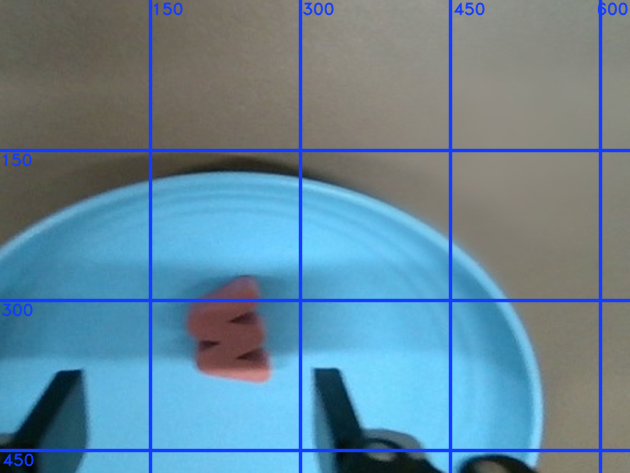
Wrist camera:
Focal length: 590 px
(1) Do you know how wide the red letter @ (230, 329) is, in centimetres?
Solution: Approximately 2cm.
